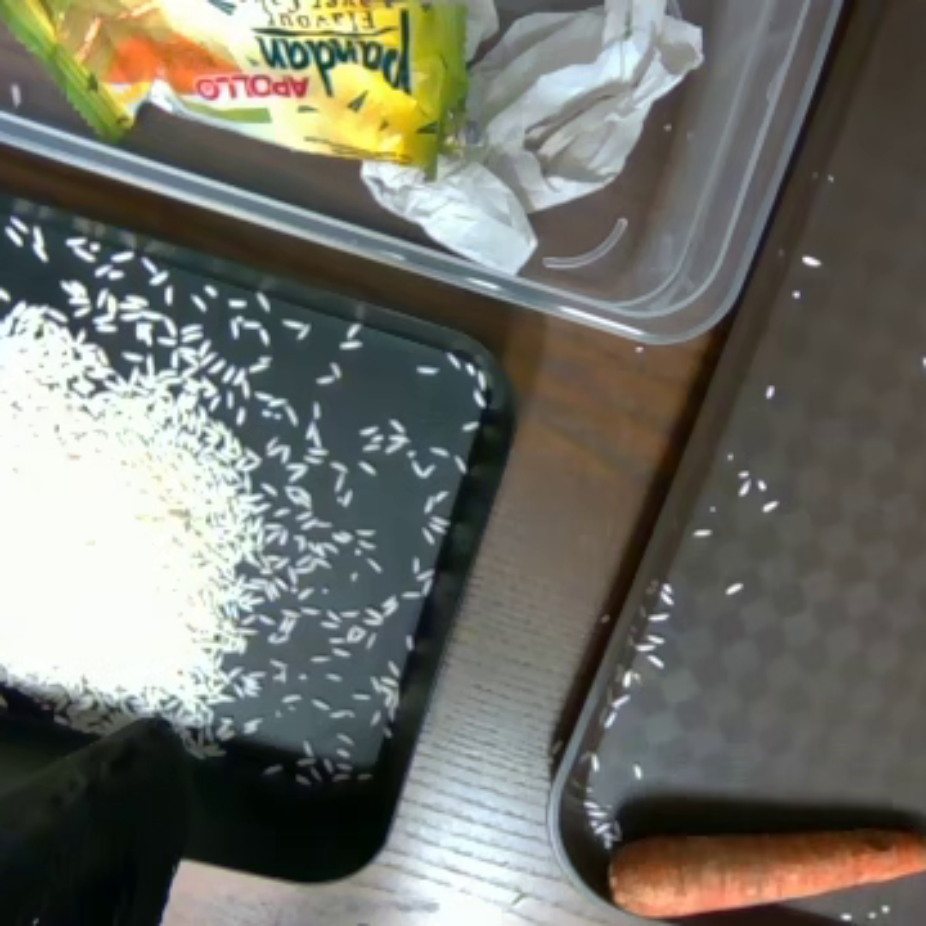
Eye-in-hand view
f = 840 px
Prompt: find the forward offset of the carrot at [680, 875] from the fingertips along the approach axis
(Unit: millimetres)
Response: 143

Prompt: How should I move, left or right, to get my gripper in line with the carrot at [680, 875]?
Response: right

